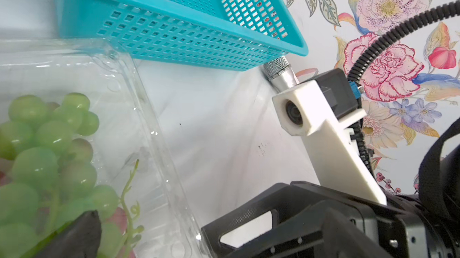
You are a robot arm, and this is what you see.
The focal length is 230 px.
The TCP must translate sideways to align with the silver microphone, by 12.3cm right.
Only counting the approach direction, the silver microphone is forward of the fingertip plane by 34.2cm.
